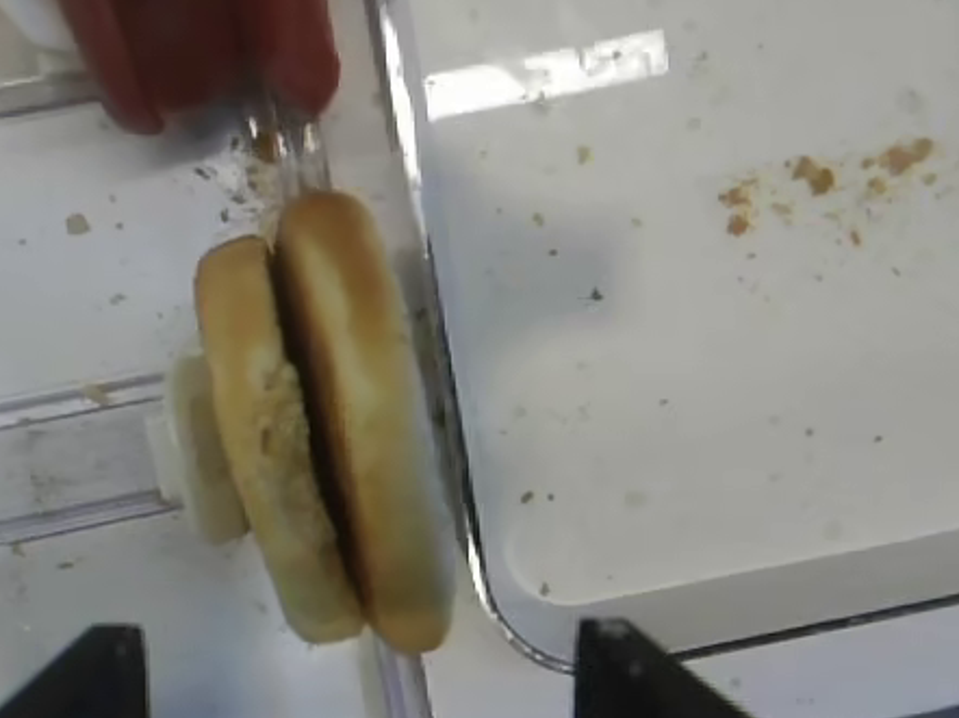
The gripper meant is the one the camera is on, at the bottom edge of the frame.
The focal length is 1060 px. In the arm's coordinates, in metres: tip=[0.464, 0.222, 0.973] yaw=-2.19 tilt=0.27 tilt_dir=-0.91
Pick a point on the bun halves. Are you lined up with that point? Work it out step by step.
Bun halves: pixel (324, 417)
Spot straight below the gripper: (326, 568)
Gap right in the picture ≈ 0.000 m
Gap up in the picture ≈ 0.027 m
Picture right, in the arm's axes = (cos(yaw), sin(yaw)) = (cos(-2.19), sin(-2.19)) = (-0.580, -0.814)
Picture up, in the arm's axes = (-sin(yaw), cos(yaw)) = (0.814, -0.580)
Move = gap right × picture right + gap up × picture up = 0.000 × (-0.580, -0.814) + 0.027 × (0.814, -0.580) = (0.022, -0.016) m
Target = tip + move = (0.464, 0.222) + (0.022, -0.016) = (0.486, 0.206) m
Length of the move = √(0.022² + (-0.016)²) = 0.027 m
Lined up (within 0.02 m)? 0.027 ≥ 0.02, so no
